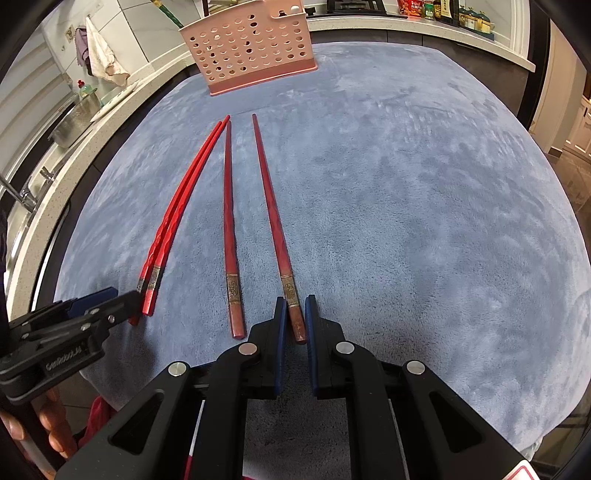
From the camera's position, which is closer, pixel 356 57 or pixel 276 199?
pixel 276 199

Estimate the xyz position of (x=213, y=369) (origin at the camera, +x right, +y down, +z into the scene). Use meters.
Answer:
(-0.027, 0.040, 0.064)

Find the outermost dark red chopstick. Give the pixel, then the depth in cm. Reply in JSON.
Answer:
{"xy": [271, 206], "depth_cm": 16.1}

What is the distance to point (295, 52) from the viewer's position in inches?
9.85

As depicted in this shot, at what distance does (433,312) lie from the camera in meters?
0.11

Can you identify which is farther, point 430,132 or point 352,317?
point 430,132

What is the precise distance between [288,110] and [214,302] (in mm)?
213

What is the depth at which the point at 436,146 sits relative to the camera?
159 mm

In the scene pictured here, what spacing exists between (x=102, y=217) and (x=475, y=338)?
0.40 m

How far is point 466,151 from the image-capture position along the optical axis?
0.493 feet

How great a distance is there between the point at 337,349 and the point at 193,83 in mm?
594

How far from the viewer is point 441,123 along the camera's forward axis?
172 mm

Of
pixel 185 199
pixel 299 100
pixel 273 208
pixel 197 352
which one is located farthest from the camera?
pixel 299 100

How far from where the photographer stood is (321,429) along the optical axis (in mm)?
91

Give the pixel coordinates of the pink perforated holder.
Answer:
(251, 51)

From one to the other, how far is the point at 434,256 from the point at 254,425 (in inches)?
5.59

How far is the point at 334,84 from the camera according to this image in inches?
9.44

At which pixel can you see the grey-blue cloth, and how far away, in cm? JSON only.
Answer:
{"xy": [406, 184], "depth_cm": 14.7}

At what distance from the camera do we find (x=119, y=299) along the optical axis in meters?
0.12

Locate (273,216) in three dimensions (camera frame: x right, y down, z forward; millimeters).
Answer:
(-16, -22, 156)
